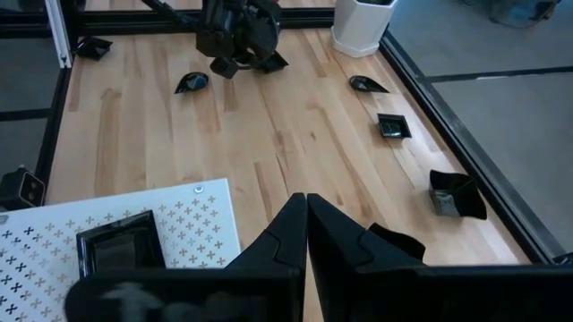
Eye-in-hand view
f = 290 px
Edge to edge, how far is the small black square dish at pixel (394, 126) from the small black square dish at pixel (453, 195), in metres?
0.10 m.
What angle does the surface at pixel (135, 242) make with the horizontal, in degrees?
2°.
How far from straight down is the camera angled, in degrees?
36°.
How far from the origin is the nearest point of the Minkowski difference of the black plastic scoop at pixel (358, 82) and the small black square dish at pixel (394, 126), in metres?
0.08 m.
